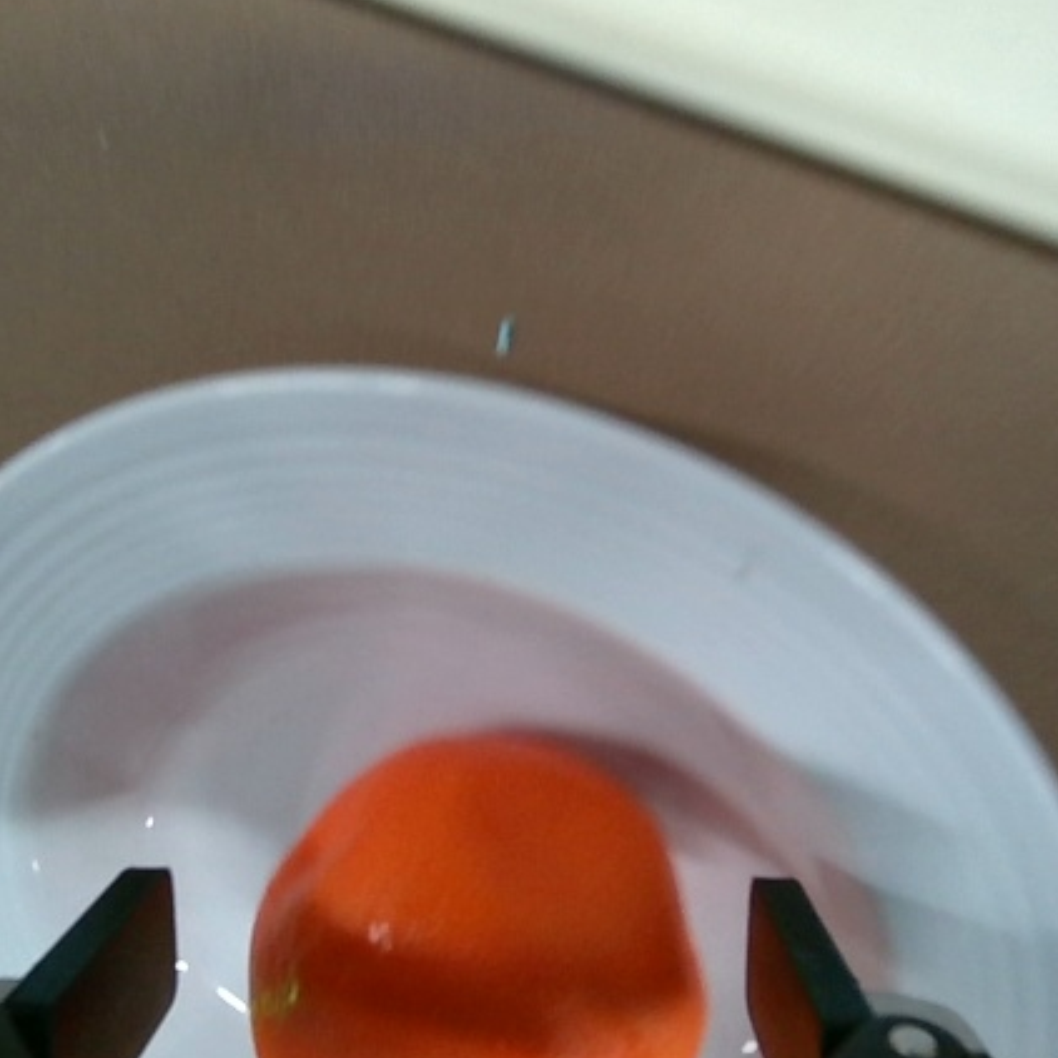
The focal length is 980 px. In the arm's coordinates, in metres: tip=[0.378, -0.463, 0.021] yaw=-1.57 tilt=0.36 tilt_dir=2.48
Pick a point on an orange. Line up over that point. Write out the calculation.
Orange: at (475, 979)
Where the gripper would land: (463, 929)
Error right in the picture ≈ 0.009 m
Error up in the picture ≈ 0.013 m (as if seen from straight overhead; perspective puts the point's pixel below the landing spot)
Picture right, in the arm's axes = (cos(yaw), sin(yaw)) = (cos(-1.57), sin(-1.57)) = (0.001, -1.000)
Picture up, in the arm's axes = (-sin(yaw), cos(yaw)) = (1.000, 0.001)
Move = error right × picture right + error up × picture up = 0.009 × (0.001, -1.000) + 0.013 × (1.000, 0.001) = (0.013, -0.009) m
New position = tip + move = (0.378, -0.463) + (0.013, -0.009) = (0.391, -0.472) m
Length of the move = √(0.013² + (-0.009)²) = 0.016 m
Lined up already (within 0.02 m)? 0.016 < 0.02, so yes
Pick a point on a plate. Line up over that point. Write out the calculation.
Plate: at (246, 582)
Where the gripper would land: (463, 929)
Error right in the picture ≈ -0.034 m
Error up in the picture ≈ 0.060 m
Picture right, in the arm's axes = (cos(yaw), sin(yaw)) = (cos(-1.57), sin(-1.57)) = (0.001, -1.000)
Picture up, in the arm's axes = (-sin(yaw), cos(yaw)) = (1.000, 0.001)
Move = error right × picture right + error up × picture up = -0.034 × (0.001, -1.000) + 0.060 × (1.000, 0.001) = (0.060, 0.034) m
New position = tip + move = (0.378, -0.463) + (0.060, 0.034) = (0.438, -0.429) m
Length of the move = √(0.060² + 0.034²) = 0.069 m
Lined up already (within 0.02 m)? 0.069 ≥ 0.02, so no
